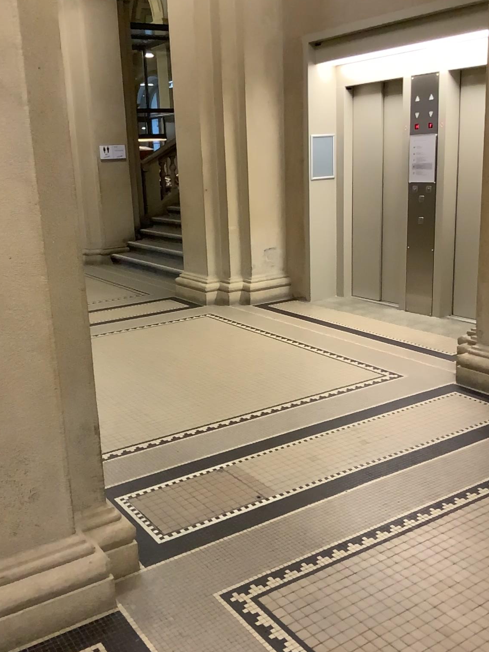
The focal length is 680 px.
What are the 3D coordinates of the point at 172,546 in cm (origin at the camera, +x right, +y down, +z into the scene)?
(-30, 92, 285)

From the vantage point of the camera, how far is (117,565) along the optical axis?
259 centimetres

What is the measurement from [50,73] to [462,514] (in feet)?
8.02

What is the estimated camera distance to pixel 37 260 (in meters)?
2.24

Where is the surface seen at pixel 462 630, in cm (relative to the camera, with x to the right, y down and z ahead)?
(72, 101, 232)

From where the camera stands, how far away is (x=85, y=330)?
2.50 meters

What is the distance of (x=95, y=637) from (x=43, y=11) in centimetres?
211

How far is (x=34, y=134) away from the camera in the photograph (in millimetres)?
2235

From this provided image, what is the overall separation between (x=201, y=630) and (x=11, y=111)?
5.99 feet

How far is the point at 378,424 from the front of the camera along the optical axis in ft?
13.3

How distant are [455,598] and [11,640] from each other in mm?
1550

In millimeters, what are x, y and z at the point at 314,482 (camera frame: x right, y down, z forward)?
(342, 768, 3392)

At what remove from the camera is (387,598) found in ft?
8.19

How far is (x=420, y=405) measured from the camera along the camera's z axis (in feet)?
14.2

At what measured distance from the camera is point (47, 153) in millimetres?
2282

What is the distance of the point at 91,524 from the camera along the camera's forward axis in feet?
8.66

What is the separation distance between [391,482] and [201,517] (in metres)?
0.95

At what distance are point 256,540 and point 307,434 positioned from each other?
116 cm
